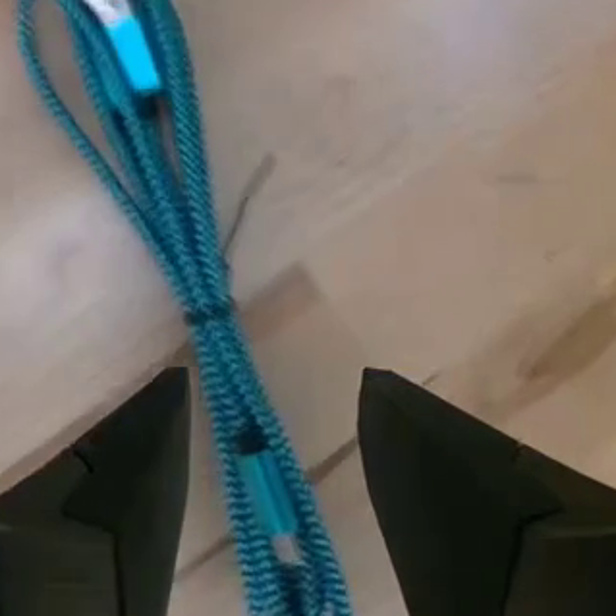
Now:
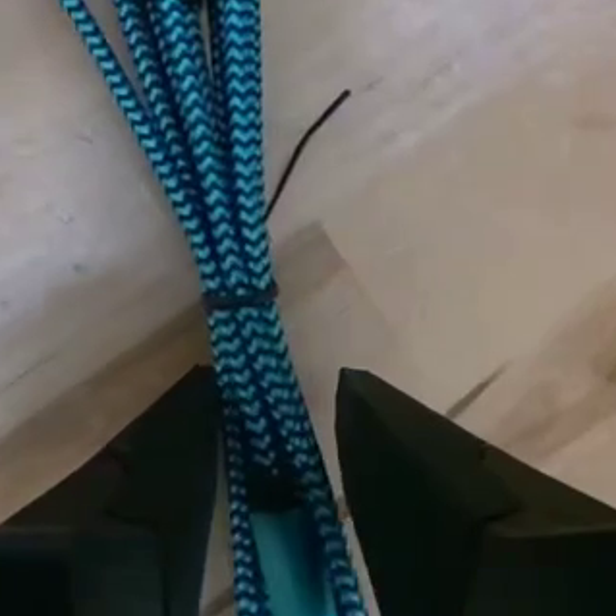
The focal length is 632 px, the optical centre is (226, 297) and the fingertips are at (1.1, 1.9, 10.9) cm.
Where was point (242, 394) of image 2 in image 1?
[217, 380]
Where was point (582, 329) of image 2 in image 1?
[506, 340]
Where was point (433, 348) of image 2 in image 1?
[388, 355]
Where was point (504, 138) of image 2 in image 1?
[443, 194]
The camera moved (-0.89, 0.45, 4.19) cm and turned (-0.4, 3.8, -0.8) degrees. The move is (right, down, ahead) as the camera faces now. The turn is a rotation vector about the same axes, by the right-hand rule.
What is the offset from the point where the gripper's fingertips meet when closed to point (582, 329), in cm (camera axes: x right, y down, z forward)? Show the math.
Match in image 1: (506, 340)
Lens distortion: small
Without the rotation = (506, 340) rotated by (0.4, -3.8, 0.8) degrees = (457, 338)
Disparity in x = 457 - 582 = -125 px
Pixels from centre = 457 - 226 = 231 px
Depth = (focal length * move right - pixels from centre * move ahead) / disparity = (632 * (-0.89) - 231 * 4.19) / (-125) = (-562.48 - 967.89) / (-125) = -1530.37 / (-125) = 12.2 cm
Right of the camera = (x - centre x) * depth / focal length = (582 - 226) * 12.2 / 632 = 6.9 cm
Down from the camera = (y - centre y) * depth / focal length = (329 - 297) * 12.2 / 632 = 0.6 cm
Offset = (right, down, depth) - fingertips = (6.9, 0.6, 12.2) - (1.1, 1.9, 10.9) = (5.8, -1.3, 1.3) cm
Would closing now pinch that exact spot? no
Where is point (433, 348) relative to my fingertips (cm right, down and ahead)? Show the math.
Match in image 1: (388, 355)
Lens distortion: small
Without the rotation = (388, 355) rotated by (0.4, -3.8, 0.8) degrees = (343, 352)
Disparity in x = 343 - 433 = -90 px
Pixels from centre = 343 - 226 = 117 px
Depth = (focal length * move right - pixels from centre * move ahead) / disparity = (632 * (-0.89) - 117 * 4.19) / (-90) = (-562.48 - 490.23) / (-90) = -1052.71 / (-90) = 11.7 cm
Right of the camera = (x - centre x) * depth / focal length = (433 - 226) * 11.7 / 632 = 3.8 cm
Down from the camera = (y - centre y) * depth / focal length = (348 - 297) * 11.7 / 632 = 0.9 cm
Offset = (right, down, depth) - fingertips = (3.8, 0.9, 11.7) - (1.1, 1.9, 10.9) = (2.7, -1.0, 0.8) cm
Would closing now pinch that exact spot? maybe
